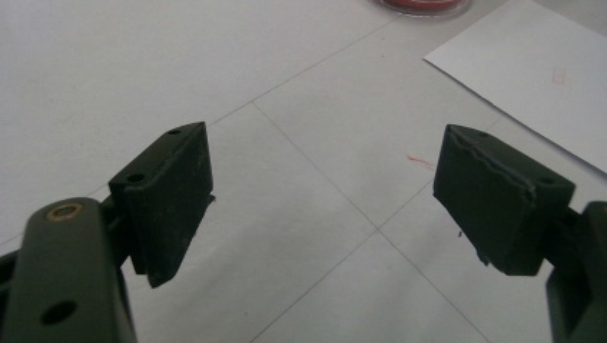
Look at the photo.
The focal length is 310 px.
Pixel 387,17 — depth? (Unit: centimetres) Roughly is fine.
20
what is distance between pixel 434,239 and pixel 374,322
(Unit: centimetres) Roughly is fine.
4
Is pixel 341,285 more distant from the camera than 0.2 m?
no
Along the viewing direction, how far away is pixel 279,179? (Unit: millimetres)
142
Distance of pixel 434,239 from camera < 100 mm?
no
